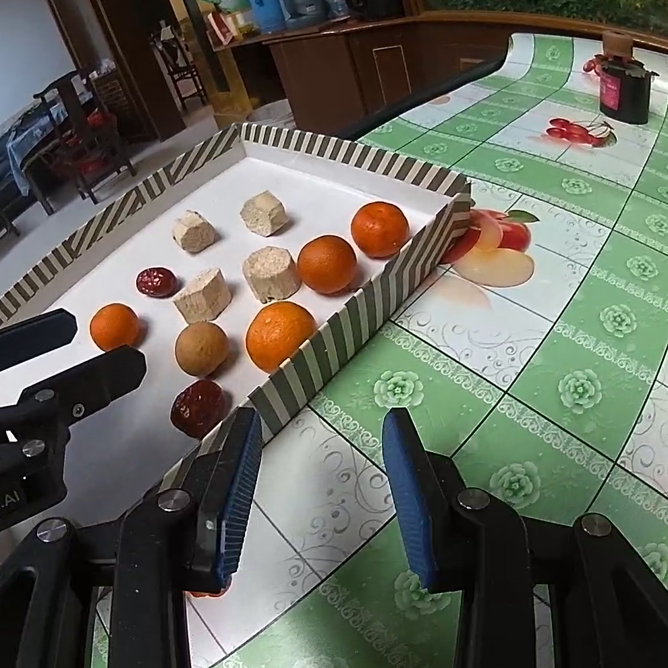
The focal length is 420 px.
Question: Picture a shutter sliding up over the image from the bottom. Which gets covered first: the beige crumbly chunk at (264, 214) or the tan round fruit at (201, 349)?
Answer: The tan round fruit.

Question: To centre the tan round fruit at (201, 349) in the photo, should the camera be panned left or right?
Answer: Left.

